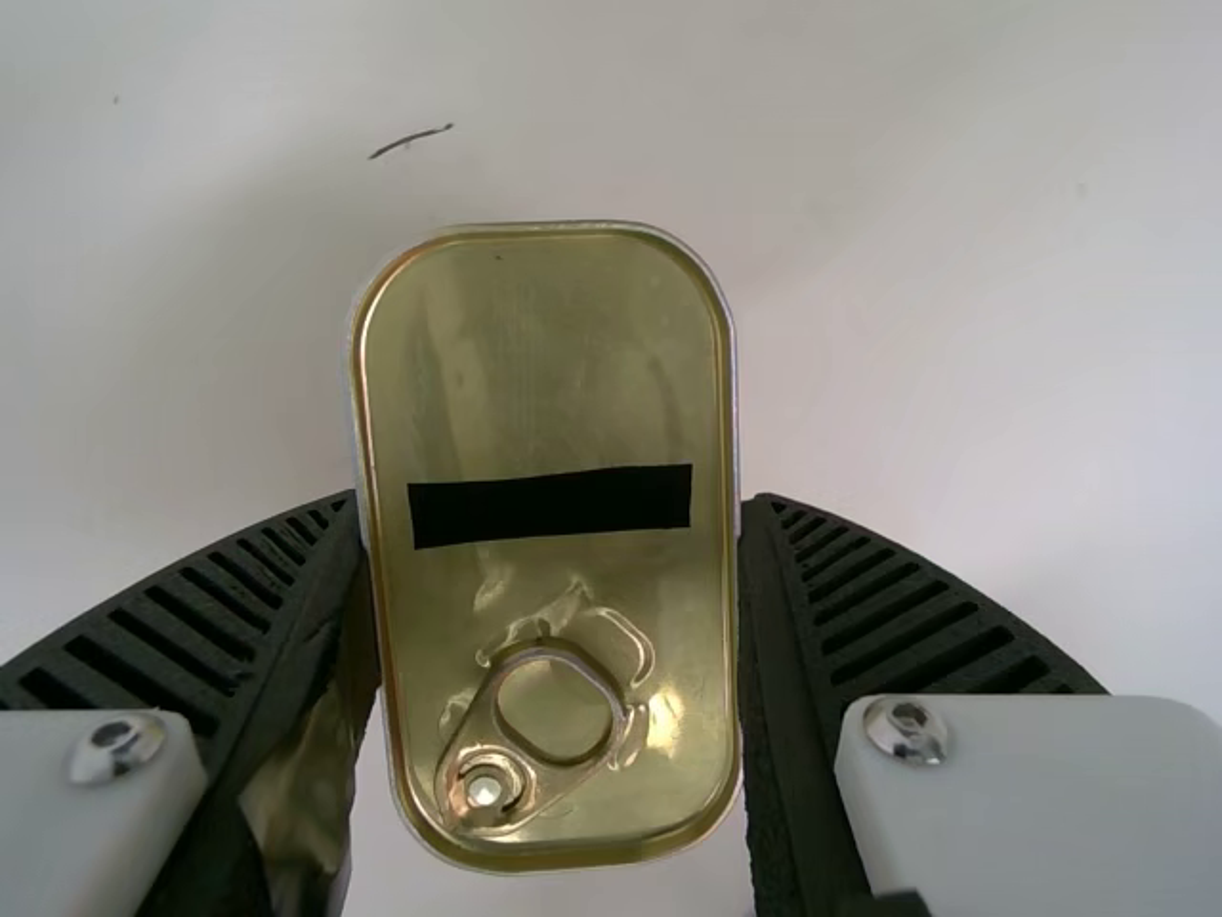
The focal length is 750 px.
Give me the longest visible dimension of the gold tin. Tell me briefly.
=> It's about 4.0 inches long.
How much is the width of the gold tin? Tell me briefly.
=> 2.2 inches
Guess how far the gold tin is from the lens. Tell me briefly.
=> The gold tin sits about 4.5 inches away.
